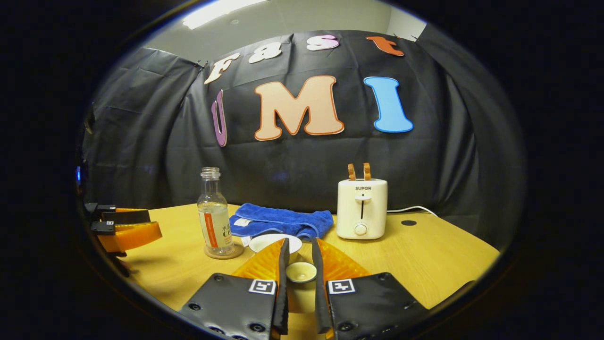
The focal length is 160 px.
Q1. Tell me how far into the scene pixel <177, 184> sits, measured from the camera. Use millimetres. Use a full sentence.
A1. The picture puts pixel <177, 184> at a depth of 723 millimeters.

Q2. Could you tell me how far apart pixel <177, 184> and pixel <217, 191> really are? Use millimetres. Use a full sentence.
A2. The vector from pixel <177, 184> to pixel <217, 191> has a length of 802 millimeters.

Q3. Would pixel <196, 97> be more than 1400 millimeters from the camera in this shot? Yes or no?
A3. no

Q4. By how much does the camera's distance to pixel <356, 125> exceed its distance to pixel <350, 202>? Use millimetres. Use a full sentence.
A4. Taking pixel <350, 202> as the reference, pixel <356, 125> is farther away by 183 millimeters.

